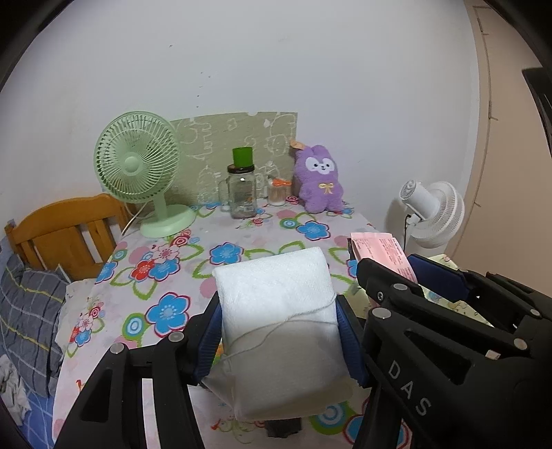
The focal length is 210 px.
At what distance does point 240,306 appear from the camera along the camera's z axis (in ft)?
0.31

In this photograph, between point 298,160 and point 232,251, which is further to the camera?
point 298,160

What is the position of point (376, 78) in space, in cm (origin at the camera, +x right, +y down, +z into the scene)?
(34.9, -57.6, 52.5)

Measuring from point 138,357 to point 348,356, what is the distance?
86mm

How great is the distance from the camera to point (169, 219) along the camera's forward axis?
20.80 inches

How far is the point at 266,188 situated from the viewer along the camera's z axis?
681 millimetres

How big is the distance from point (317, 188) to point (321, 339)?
1.742 ft

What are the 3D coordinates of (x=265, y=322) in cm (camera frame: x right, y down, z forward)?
(-0.6, 3.7, 9.1)

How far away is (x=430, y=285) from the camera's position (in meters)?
0.11

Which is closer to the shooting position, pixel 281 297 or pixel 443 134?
pixel 281 297

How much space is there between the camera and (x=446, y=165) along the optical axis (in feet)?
2.54

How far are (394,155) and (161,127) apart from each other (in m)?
0.80

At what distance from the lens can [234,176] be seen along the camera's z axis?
0.51m

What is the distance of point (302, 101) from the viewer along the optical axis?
0.55 m

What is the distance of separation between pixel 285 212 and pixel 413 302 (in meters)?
0.54

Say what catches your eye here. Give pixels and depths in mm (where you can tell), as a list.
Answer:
- green fan (138, 162): 344 mm
- glass jar (241, 191)
- white fan (431, 214): 646 mm
- purple plush (321, 179): 575 mm
- desk (241, 241): 476 mm

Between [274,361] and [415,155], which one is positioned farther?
[415,155]

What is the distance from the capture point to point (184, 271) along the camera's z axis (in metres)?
0.39
